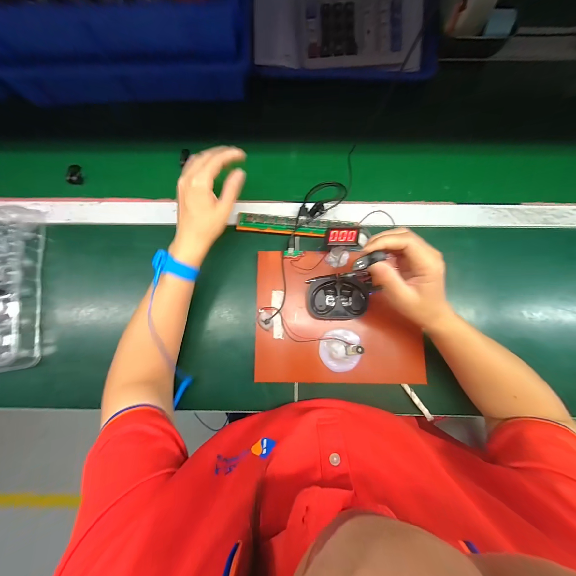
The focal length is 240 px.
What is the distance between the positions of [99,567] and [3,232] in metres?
0.50

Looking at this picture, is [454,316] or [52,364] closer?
[454,316]

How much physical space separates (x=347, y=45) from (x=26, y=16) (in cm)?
46.4

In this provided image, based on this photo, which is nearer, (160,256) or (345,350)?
(160,256)

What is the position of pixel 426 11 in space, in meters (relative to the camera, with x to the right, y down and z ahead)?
(0.241, -0.481, 0.425)

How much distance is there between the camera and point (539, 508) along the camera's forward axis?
198 millimetres

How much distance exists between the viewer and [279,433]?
285 mm

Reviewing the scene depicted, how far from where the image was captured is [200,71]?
403 mm

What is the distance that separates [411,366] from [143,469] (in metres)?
0.35

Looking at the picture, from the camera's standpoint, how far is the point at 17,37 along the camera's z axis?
0.34 meters

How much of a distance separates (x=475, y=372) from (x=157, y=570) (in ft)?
1.19

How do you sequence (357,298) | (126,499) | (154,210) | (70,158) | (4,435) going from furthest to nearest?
(4,435), (70,158), (154,210), (357,298), (126,499)

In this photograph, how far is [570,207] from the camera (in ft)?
1.31

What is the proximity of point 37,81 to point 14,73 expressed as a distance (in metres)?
0.03

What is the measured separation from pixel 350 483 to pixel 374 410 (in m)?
0.10

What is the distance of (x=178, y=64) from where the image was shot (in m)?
0.40

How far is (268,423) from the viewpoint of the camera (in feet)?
1.01

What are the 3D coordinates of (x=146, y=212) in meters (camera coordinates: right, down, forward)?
(-0.248, -0.133, 0.429)

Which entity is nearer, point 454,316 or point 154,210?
point 454,316

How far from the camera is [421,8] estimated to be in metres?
0.43

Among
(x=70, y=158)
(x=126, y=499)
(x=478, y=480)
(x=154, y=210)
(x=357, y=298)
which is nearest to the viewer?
(x=126, y=499)

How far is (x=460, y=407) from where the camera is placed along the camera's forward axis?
1.164 feet

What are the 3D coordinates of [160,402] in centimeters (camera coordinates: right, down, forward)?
(-16.5, 14.8, 31.6)
